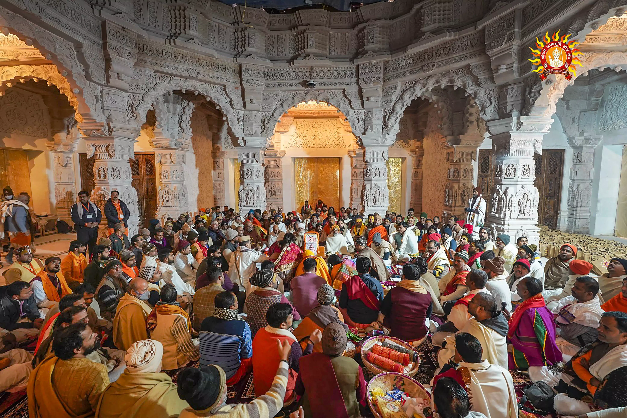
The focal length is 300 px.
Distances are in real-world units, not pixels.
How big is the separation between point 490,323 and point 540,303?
0.74 m

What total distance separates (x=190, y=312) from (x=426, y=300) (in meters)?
2.90

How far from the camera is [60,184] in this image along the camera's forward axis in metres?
9.71

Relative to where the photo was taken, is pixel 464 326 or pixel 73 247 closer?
pixel 464 326

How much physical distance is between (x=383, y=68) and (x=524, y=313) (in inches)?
285

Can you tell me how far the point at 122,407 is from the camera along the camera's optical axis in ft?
5.65

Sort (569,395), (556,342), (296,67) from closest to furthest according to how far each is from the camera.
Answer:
(569,395) → (556,342) → (296,67)

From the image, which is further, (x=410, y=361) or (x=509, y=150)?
(x=509, y=150)

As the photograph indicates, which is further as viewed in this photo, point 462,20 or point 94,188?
point 94,188

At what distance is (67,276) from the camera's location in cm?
434

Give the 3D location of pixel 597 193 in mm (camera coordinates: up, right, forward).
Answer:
(472, 8487, 9023)

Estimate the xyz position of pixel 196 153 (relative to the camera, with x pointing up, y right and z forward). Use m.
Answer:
(2.02, -4.28, 11.06)

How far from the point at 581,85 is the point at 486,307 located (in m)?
10.2

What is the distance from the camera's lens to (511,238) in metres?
6.30

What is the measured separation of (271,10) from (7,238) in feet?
33.1

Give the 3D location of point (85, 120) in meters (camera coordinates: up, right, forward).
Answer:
(1.84, -4.74, 6.28)

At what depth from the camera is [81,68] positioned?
19.3 feet

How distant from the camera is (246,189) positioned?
885 centimetres

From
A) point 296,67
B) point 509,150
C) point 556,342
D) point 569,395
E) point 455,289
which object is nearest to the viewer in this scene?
point 569,395

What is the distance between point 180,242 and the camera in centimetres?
538

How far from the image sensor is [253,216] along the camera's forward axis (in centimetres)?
794

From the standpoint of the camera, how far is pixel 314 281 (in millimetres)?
3639

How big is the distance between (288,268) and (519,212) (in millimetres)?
5054
